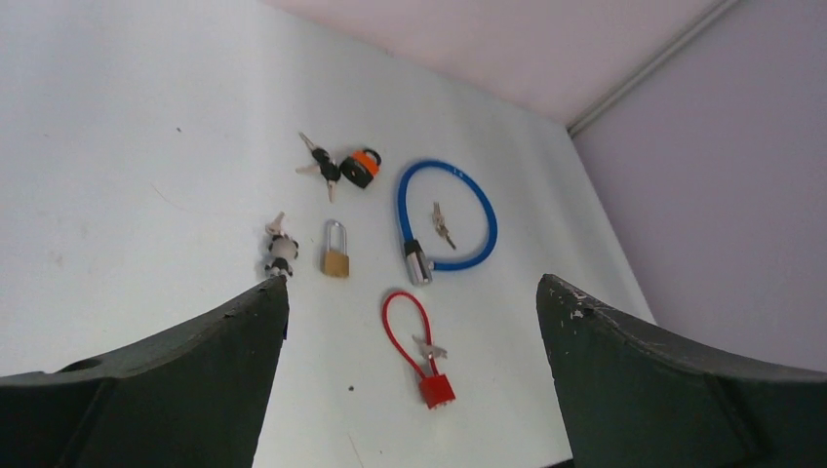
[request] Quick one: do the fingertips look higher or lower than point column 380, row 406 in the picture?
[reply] higher
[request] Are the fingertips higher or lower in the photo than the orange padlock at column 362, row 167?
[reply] lower
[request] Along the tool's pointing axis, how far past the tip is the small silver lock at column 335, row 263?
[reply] roughly 20.0 centimetres
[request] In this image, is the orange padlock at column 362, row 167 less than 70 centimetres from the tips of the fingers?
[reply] yes
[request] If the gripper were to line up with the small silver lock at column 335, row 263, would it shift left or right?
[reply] left
